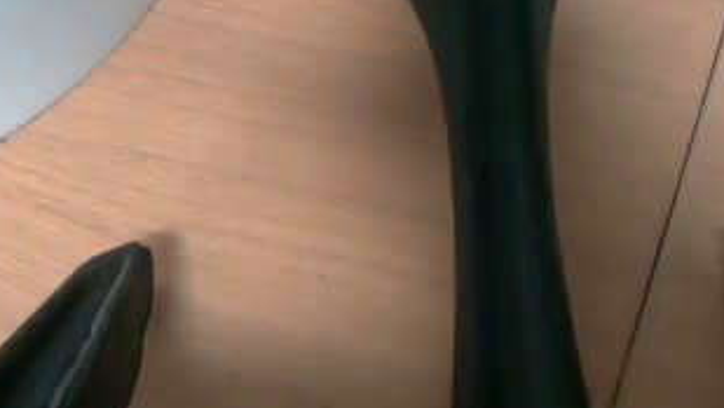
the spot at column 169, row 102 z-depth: 0.153 meters
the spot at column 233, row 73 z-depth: 0.155 meters
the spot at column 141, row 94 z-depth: 0.154 meters
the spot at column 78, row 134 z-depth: 0.150 meters
